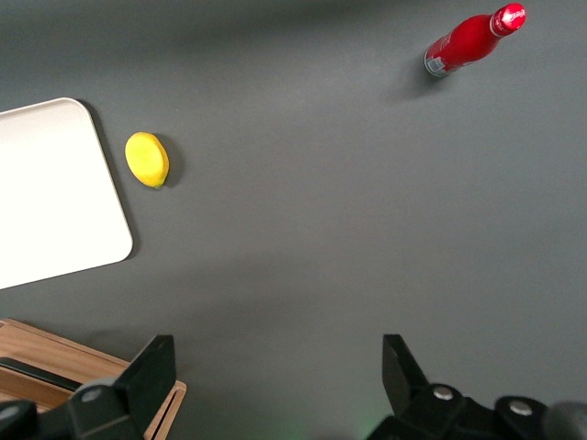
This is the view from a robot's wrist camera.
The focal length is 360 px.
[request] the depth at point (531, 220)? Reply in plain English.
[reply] That's 606 mm.
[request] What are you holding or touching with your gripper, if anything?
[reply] I don't appear to be holding anything; the gripper looks open and empty.
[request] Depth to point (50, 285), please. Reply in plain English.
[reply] Approximately 609 mm.
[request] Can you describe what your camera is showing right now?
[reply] A grey surface seen from above holds a white rounded-corner tray or board, a yellow lemon-like object, a red bottle and part of a wooden item, with black gripper parts along the bottom edge.
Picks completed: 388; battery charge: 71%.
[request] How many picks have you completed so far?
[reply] 388 picks
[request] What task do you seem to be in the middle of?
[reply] I can't tell for sure, but it may be a tabletop pick-and-place task that hasn't picked anything up yet.
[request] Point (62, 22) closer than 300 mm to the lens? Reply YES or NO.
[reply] NO
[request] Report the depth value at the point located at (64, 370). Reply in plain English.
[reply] It's about 557 mm away.
